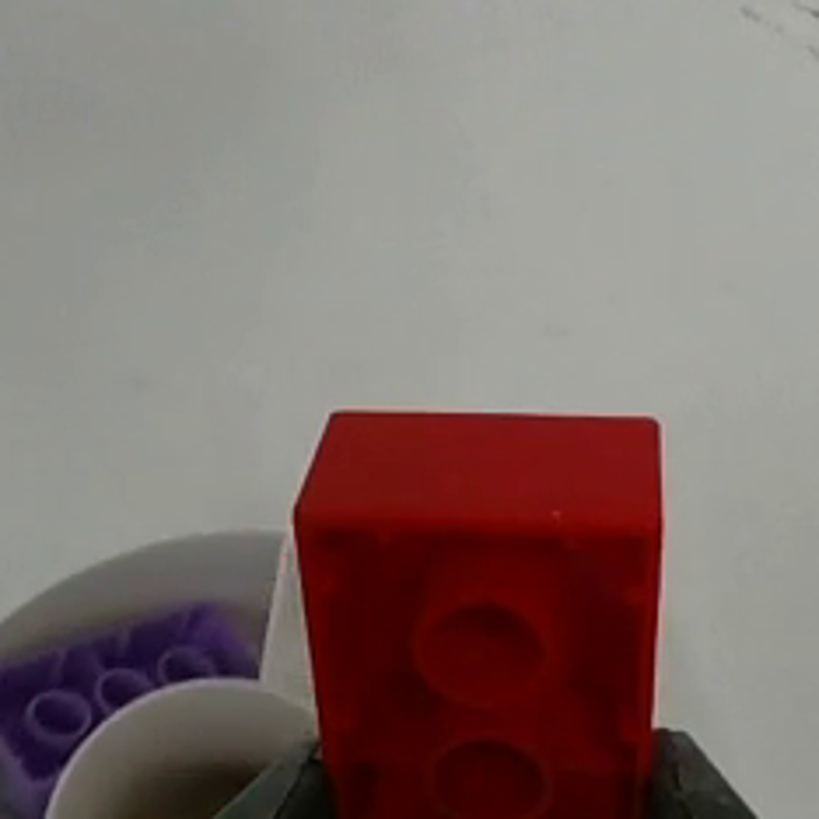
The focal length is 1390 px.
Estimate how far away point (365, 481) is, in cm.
12.3
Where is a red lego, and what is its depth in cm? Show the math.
Pixel: (481, 554)
Edge pixels: (320, 708), (649, 708)
Span in the image = 649 − 320 = 329 px
True span ≈ 3.1 cm
Distance = focal length × true span / span in the image = 1390 × 3.1 / 329 = 13.1 cm
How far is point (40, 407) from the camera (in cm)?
41.6
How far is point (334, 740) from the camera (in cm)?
13.3
